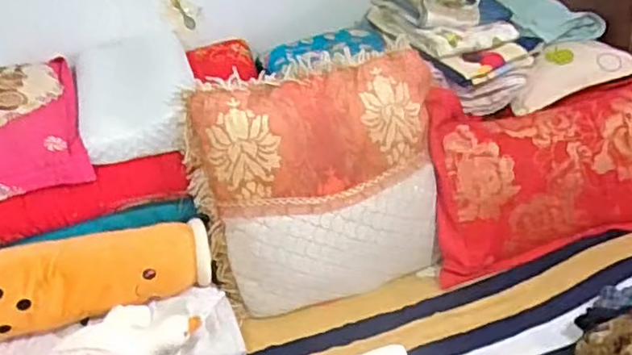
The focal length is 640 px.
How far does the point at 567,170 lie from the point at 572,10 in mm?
532

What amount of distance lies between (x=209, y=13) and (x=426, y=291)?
109.9cm

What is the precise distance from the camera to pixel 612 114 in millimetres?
1756

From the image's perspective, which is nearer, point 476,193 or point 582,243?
point 476,193

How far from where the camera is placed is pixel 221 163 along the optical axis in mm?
1488

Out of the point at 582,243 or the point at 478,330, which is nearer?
the point at 478,330

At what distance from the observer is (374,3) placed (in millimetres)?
2024

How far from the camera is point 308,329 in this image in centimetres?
154.3

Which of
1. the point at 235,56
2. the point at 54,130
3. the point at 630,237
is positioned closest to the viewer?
the point at 54,130

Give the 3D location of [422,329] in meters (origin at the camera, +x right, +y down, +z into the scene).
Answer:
(0.252, 0.362, 1.527)

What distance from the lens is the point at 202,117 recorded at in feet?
4.926

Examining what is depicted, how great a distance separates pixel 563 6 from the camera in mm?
1915

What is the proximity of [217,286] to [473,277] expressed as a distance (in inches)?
25.49

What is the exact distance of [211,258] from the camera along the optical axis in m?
1.591

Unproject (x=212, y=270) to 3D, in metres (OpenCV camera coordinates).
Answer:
(-0.257, 0.231, 1.592)

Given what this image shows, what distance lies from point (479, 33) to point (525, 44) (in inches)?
5.47

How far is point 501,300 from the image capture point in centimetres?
159.2

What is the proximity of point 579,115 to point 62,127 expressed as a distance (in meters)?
1.342

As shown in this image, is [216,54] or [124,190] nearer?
[124,190]

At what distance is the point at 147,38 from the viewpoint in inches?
77.03

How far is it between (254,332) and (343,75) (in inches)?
26.11

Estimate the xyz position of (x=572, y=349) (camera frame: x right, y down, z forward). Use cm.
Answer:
(52.9, 35.5, 132.1)

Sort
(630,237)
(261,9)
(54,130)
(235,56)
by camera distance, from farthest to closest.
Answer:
(261,9), (235,56), (630,237), (54,130)
